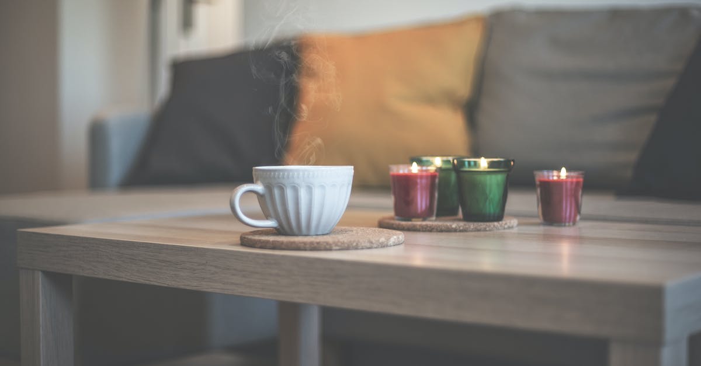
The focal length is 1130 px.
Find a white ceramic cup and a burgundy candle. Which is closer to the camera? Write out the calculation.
White ceramic cup: pixel (297, 198), depth ~ 131.5 cm
Burgundy candle: pixel (559, 196), depth ~ 151.7 cm
Compare the depths: 131.5 < 151.7
Answer: white ceramic cup
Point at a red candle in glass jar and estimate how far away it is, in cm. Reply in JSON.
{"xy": [414, 191], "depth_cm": 150.1}
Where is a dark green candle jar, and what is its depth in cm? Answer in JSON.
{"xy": [482, 187], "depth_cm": 148.2}
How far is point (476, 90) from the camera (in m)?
2.518
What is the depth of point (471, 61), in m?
2.497
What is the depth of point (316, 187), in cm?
131.7
